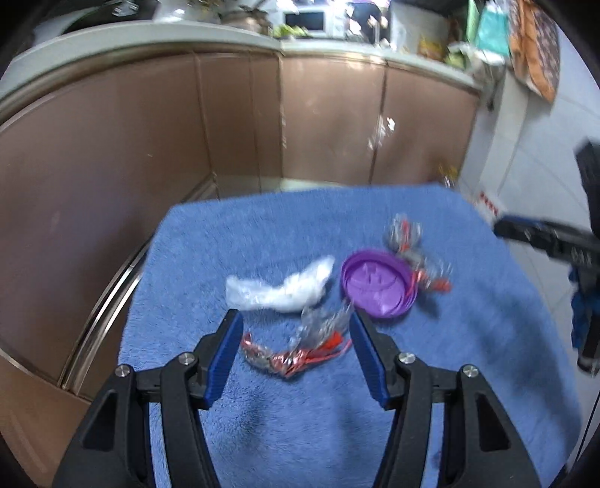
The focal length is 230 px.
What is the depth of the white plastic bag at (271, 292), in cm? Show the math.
Physical size ≈ 9.9 cm
Edge pixels: (226, 301), (327, 281)
Size in pixels = √((327 - 226)² + (301 - 281)²) = 103 px
Depth = focal length · physical size / size in pixels = 230 · 9.9 / 103 = 22.1 cm
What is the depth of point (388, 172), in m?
1.011
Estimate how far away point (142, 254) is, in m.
0.346
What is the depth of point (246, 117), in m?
0.641
